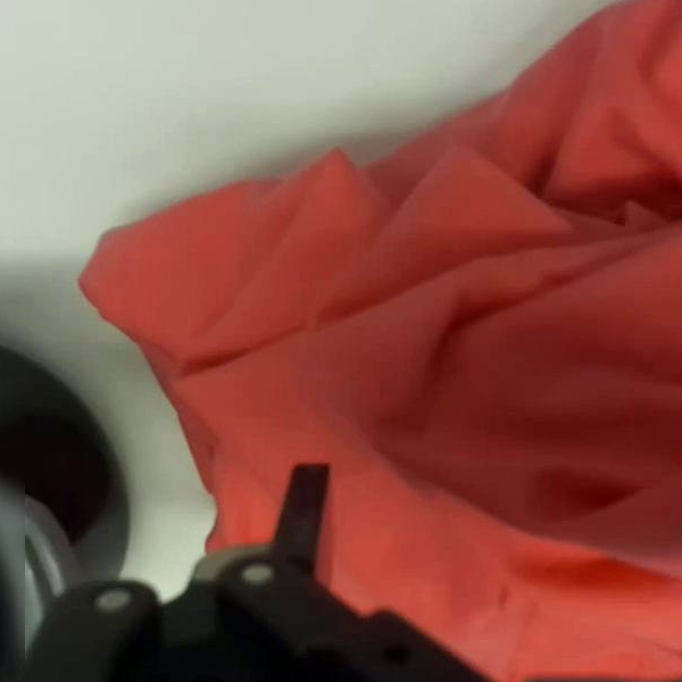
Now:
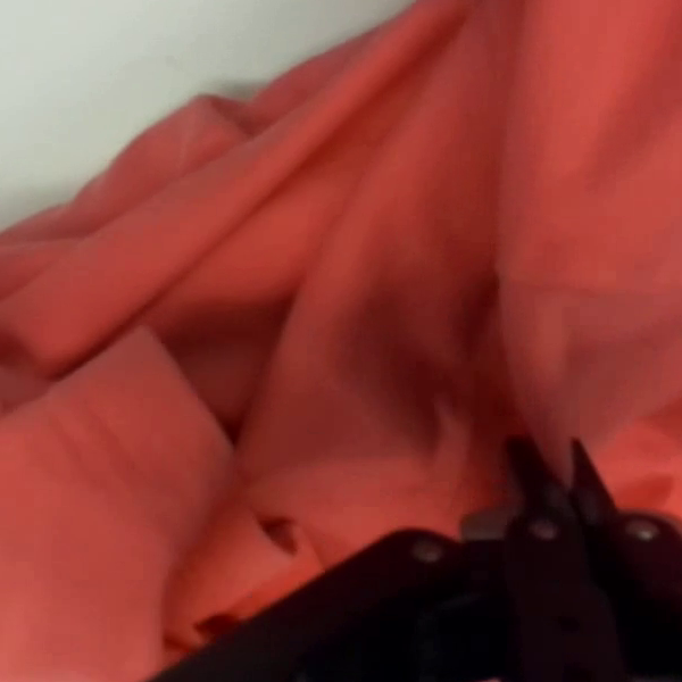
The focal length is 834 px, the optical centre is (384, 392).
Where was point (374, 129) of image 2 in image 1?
out of view
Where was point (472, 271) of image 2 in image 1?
out of view
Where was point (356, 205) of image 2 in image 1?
out of view
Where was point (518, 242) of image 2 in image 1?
out of view
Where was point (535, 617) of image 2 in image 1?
on the gripper
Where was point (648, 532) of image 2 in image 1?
on the gripper
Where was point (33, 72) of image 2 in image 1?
out of view
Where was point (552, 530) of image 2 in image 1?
on the gripper
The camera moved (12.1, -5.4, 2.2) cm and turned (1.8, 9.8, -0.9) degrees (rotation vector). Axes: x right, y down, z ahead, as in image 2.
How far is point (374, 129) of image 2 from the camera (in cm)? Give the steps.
Same point in image 1: out of view, so can't triangulate
Depth by eye ≈ 18.7 cm
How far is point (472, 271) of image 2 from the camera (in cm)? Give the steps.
Same point in image 1: out of view, so can't triangulate
Depth by eye ≈ 18.5 cm
